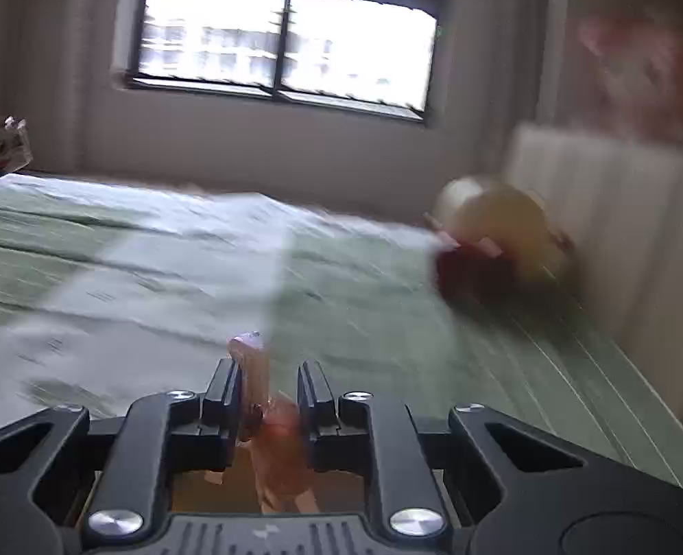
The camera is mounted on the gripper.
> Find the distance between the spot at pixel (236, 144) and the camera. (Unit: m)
Around 2.08m
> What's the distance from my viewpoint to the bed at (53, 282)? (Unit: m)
Around 0.66m
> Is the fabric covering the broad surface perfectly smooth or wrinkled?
Wrinkled
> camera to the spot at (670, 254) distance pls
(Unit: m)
Around 0.59m
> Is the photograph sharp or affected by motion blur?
Affected by motion blur
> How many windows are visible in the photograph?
One
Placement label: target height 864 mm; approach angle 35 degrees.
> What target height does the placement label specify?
The placement label specifies a target height of 864 mm.
